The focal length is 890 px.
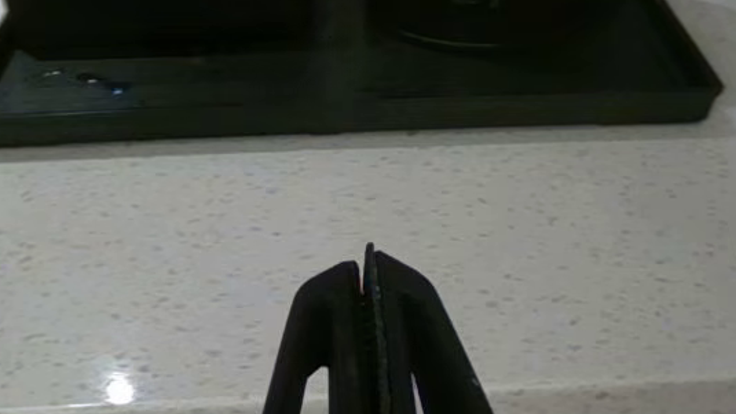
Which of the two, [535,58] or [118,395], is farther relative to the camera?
[535,58]

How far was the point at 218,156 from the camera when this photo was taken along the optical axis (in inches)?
15.57

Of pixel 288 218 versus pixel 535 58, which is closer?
pixel 288 218

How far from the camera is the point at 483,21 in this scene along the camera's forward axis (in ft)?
1.539

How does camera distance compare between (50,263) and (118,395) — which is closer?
(118,395)

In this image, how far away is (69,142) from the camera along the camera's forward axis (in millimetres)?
400

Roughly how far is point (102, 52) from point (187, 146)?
0.375 feet

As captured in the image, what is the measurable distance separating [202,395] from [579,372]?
0.126 m

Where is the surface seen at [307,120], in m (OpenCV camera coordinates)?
(-0.027, -0.038, 0.406)

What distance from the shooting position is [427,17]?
0.474m

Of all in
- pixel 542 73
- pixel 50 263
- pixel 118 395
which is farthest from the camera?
pixel 542 73

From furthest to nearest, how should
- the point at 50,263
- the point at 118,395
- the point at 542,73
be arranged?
the point at 542,73 > the point at 50,263 > the point at 118,395

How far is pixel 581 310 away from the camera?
0.324 m

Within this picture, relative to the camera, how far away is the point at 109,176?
1.252ft

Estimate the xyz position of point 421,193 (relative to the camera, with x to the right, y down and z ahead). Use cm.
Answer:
(2.2, -0.5, 37.7)

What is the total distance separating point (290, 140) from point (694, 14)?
0.776ft

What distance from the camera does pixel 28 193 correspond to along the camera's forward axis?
370 millimetres

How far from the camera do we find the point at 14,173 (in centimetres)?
38.2

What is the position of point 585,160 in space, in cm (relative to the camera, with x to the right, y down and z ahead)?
(9.3, -1.9, 39.7)

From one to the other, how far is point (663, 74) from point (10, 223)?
0.309m

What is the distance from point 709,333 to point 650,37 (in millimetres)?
209

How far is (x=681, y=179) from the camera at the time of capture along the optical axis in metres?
0.386

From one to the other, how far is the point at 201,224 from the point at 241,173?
1.46 inches
